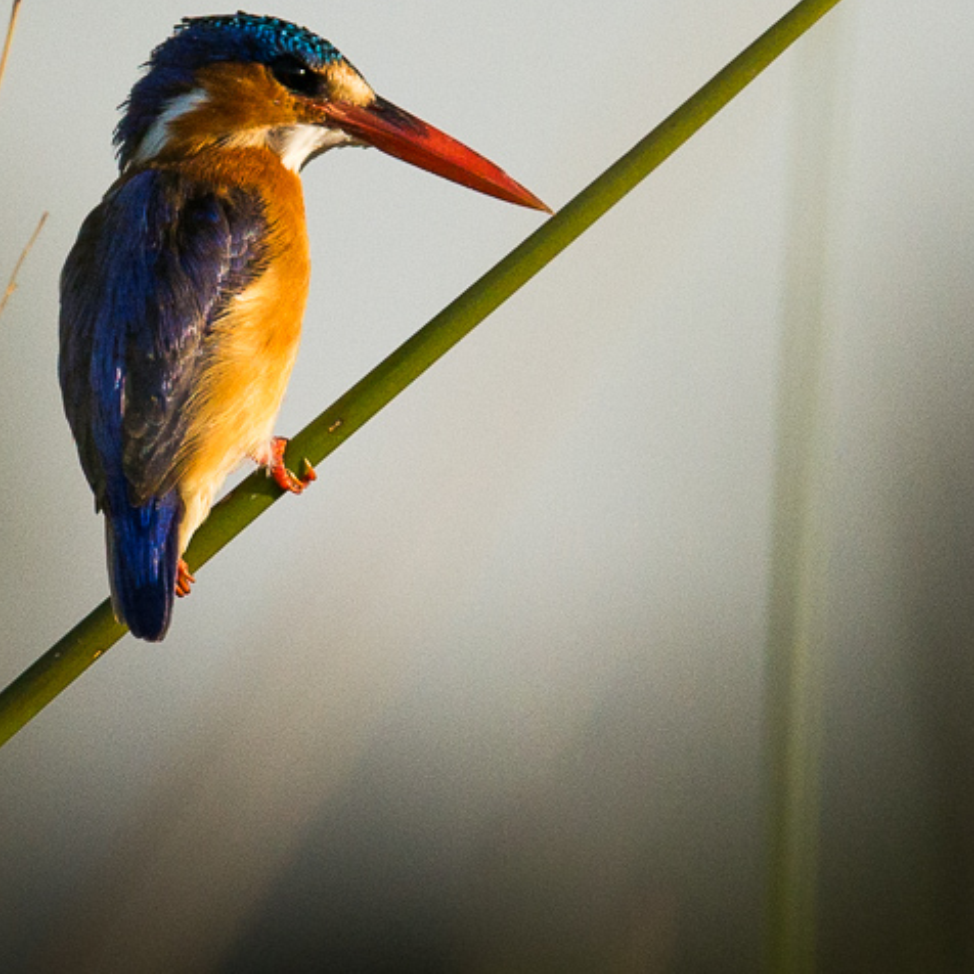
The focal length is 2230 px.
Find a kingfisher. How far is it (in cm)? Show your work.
Location: (213, 277)
Edge pixels: (115, 608), (293, 25)
Span in the image = sqrt((293 - 115)**2 + (608 - 25)**2) = 610 px
True span ~ 8.6 cm
Depth = focal length * true span / span in the image = 2230 * 8.6 / 610 = 31.4 cm
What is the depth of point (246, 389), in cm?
30.8
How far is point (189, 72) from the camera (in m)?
0.359
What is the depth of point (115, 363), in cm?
30.2
